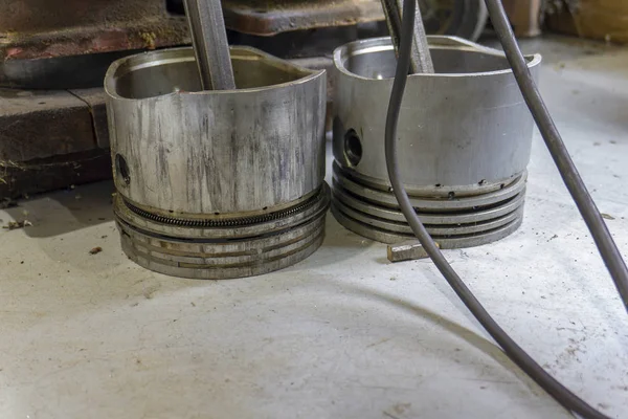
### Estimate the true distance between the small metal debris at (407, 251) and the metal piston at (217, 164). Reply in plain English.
They're about 11.1 centimeters apart.

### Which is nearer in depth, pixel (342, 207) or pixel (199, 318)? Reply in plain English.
The nearer one is pixel (199, 318).

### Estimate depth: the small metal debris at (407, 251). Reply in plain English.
It's 57.1 centimeters away.

